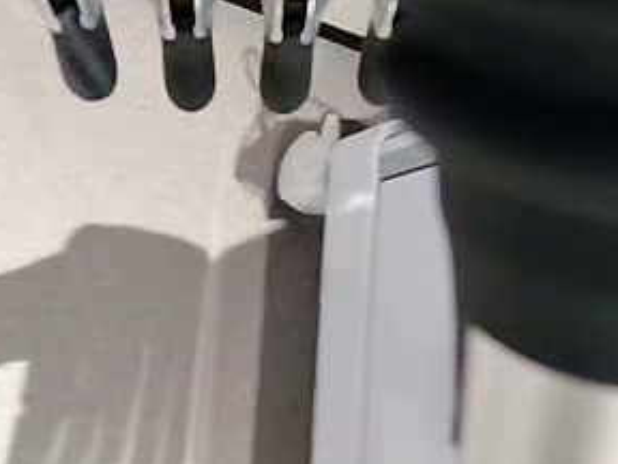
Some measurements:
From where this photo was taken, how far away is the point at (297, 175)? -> 27.0 inches
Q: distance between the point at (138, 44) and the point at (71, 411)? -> 14.0 inches
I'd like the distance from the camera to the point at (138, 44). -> 25.8 inches
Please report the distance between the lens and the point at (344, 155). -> 24.3 inches
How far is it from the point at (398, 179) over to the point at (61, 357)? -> 12.6 inches
